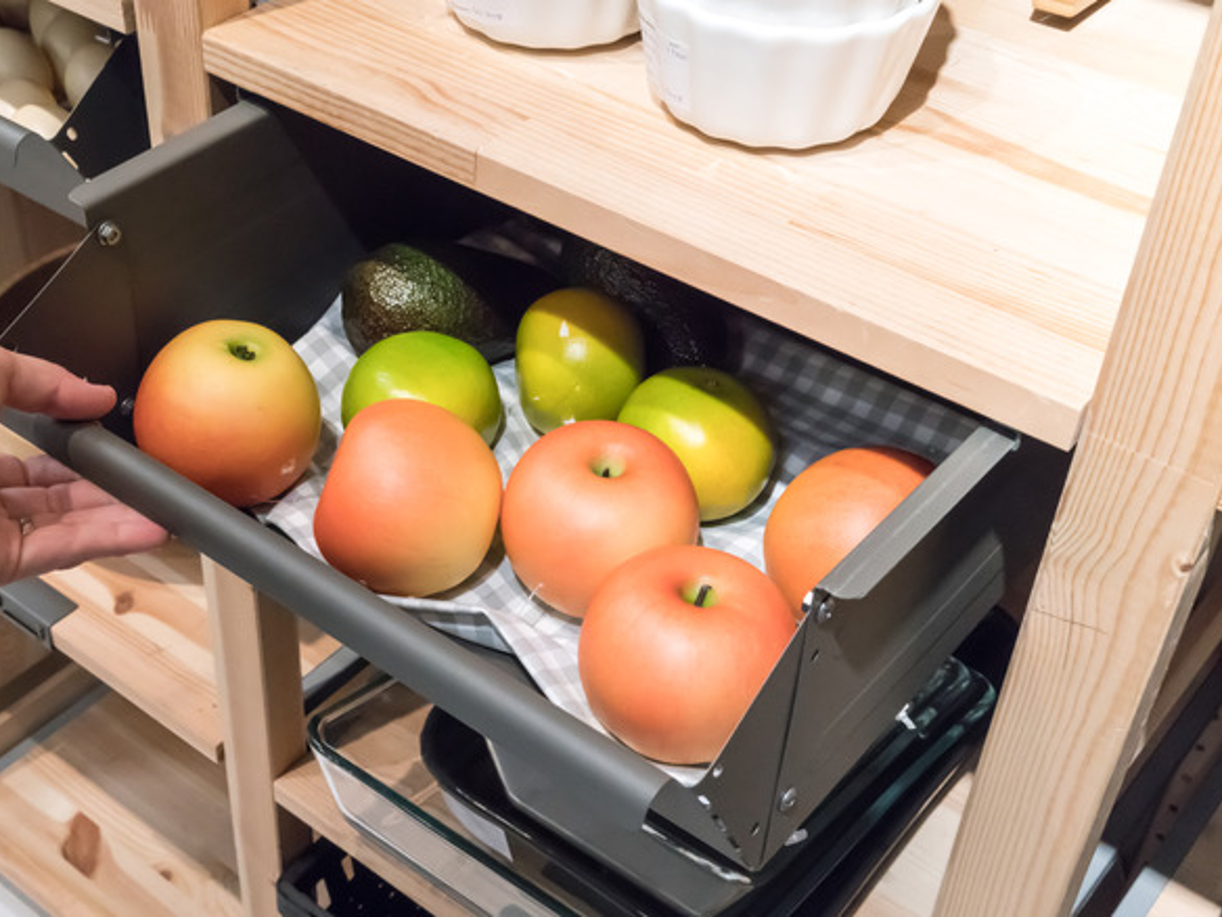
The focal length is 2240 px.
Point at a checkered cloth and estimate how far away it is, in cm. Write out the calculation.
Position in the image: (771, 373)
Edge pixels: (306, 549), (965, 417)
Size in pixels = sqrt((965 - 306)^2 + (549 - 417)^2) = 672 px
Actual size: about 30.5 cm
Distance = focal length * actual size / size in pixels = 2240 * 30.5 / 672 = 101.7 cm
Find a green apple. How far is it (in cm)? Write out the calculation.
Position in the image: (425, 379)
Edge pixels: (352, 367), (499, 390)
Size in pixels = sqrt((499 - 352)^2 + (390 - 367)^2) = 149 px
Actual size: about 6.6 cm
Distance = focal length * actual size / size in pixels = 2240 * 6.6 / 149 = 99.2 cm
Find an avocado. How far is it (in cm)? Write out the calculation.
Position in the image: (440, 294)
Edge pixels: (342, 294), (555, 287)
Size in pixels = sqrt((555 - 342)^2 + (294 - 287)^2) = 213 px
Actual size: about 10.1 cm
Distance = focal length * actual size / size in pixels = 2240 * 10.1 / 213 = 106.2 cm
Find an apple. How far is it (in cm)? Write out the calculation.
Position in the image: (681, 650)
Edge pixels: (620, 740), (741, 560)
Size in pixels = sqrt((741 - 620)^2 + (740 - 560)^2) = 217 px
Actual size: about 8.3 cm
Distance = focal length * actual size / size in pixels = 2240 * 8.3 / 217 = 85.7 cm
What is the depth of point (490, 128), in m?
0.915
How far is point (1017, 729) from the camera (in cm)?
87.6
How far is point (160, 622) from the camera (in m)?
1.360
